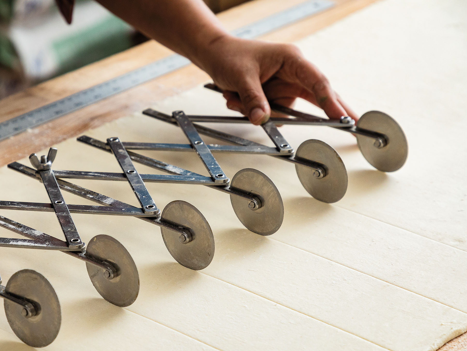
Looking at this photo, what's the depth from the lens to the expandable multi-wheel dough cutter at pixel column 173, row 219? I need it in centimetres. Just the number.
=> 69.4
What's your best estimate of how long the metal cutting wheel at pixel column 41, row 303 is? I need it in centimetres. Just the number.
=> 5.1
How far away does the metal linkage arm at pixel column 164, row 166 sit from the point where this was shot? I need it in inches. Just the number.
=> 30.5
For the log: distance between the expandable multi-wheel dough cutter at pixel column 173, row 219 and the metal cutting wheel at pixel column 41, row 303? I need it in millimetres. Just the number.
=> 129
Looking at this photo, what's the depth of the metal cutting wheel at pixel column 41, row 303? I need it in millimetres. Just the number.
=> 616
